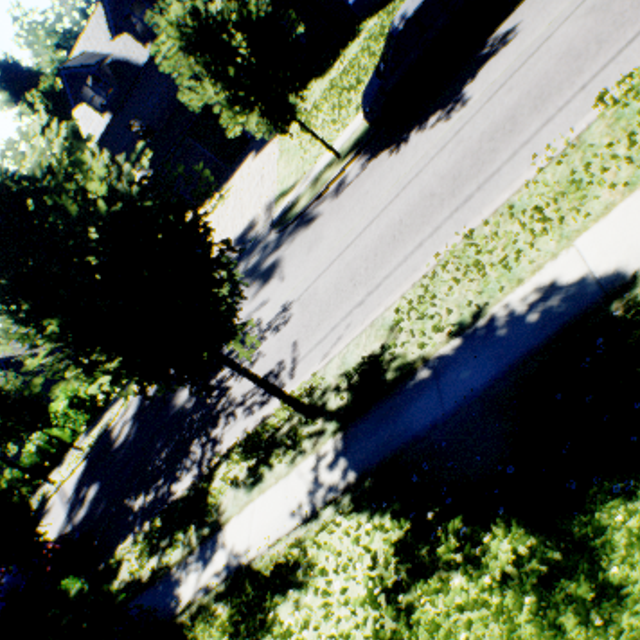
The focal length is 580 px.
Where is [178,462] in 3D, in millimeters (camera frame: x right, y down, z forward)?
(-3416, 3538, 14302)

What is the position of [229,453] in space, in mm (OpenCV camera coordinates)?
(-1746, 2654, 11387)

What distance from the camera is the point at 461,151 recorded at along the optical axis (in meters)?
10.9

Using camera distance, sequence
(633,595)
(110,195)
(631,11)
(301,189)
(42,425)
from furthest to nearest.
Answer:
1. (42,425)
2. (301,189)
3. (631,11)
4. (110,195)
5. (633,595)

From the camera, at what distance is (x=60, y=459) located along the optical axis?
30886mm

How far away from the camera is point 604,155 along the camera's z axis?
6929mm

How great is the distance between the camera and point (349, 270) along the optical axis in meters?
12.2

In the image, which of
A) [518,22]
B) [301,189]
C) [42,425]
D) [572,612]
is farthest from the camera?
[42,425]

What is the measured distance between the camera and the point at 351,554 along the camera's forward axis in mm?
6579

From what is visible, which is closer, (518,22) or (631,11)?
(631,11)

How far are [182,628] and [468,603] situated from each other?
239 inches

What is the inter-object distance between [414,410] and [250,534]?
3.56 metres

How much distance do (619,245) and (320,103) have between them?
853 inches

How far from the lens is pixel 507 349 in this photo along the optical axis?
636 centimetres

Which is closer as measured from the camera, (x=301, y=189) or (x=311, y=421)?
(x=311, y=421)

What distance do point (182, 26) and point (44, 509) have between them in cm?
2164

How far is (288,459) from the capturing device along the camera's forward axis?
9.27 m

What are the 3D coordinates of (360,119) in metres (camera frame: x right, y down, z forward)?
(1.40, -6.56, 19.10)

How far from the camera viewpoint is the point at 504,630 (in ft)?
13.6

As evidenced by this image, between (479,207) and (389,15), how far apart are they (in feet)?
58.4

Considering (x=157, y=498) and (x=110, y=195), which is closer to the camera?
(x=110, y=195)

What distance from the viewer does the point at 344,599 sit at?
238 inches

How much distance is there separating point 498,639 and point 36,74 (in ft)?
244
